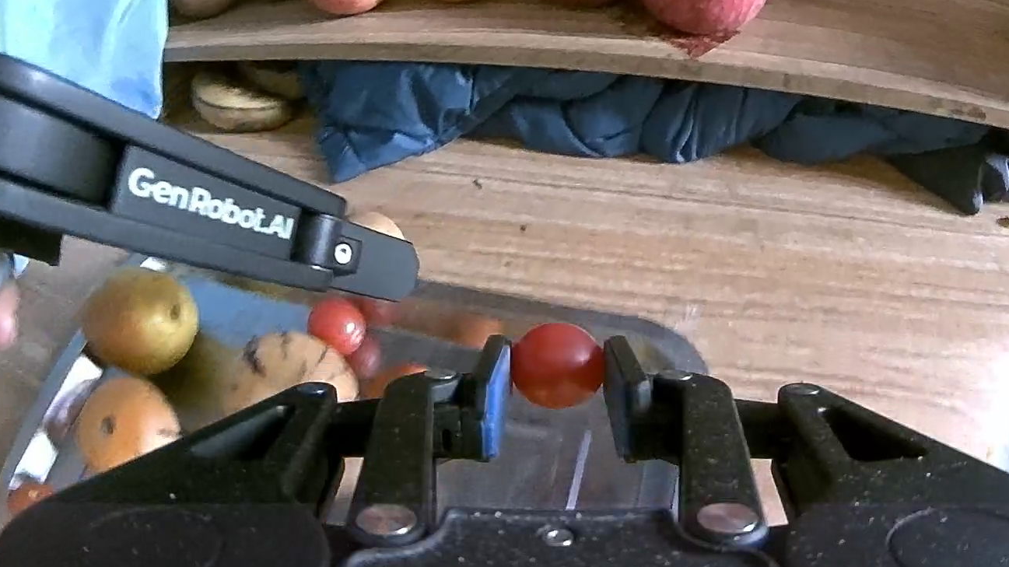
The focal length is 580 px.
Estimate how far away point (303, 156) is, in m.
0.342
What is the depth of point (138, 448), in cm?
16.9
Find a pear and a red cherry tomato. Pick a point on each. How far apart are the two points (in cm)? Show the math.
Pear: at (141, 320), depth: about 19.8 cm
Red cherry tomato: at (557, 365), depth: about 13.5 cm
Gap across the image: about 17.7 cm
Depth gap = 19.8 - 13.5 = 6.3 cm
Straight-line distance = sqrt(gap across the image^2 + depth gap^2) = sqrt(17.7^2 + 6.3^2) = 18.8 cm
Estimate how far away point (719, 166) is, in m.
0.318
